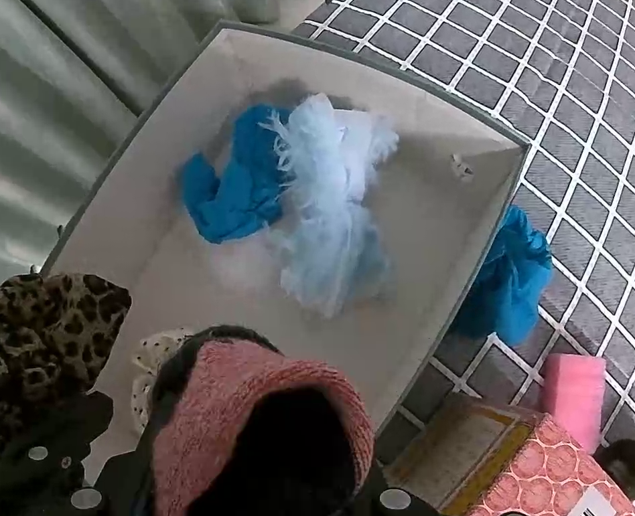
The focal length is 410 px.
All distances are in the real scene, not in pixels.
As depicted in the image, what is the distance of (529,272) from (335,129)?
0.14m

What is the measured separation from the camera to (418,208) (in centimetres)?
28.8

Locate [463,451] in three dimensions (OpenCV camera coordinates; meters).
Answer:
(0.070, 0.084, 0.166)

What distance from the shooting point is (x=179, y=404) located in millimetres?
86

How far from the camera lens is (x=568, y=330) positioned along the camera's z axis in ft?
0.87

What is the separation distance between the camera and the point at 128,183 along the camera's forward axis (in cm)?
23.4

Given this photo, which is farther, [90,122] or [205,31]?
[205,31]

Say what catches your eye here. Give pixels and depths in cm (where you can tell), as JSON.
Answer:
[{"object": "box", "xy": [129, 191], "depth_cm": 24.0}, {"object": "spotted white cloth", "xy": [155, 352]}, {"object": "red patterned carton", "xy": [525, 480], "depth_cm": 11.6}, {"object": "pink block", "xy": [571, 393], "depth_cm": 23.2}]

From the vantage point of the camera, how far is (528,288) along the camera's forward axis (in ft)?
0.75

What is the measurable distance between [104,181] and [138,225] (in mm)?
56

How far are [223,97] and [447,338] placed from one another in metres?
0.23

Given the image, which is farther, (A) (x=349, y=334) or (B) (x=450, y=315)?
(A) (x=349, y=334)

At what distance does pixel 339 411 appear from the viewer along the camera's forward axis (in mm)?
83

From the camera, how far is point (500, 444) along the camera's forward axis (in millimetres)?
137

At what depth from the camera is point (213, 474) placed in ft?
0.23

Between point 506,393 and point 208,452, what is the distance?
0.821ft

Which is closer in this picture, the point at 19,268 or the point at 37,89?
the point at 37,89

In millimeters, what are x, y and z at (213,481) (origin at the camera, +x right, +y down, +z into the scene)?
(-20, 45, 73)
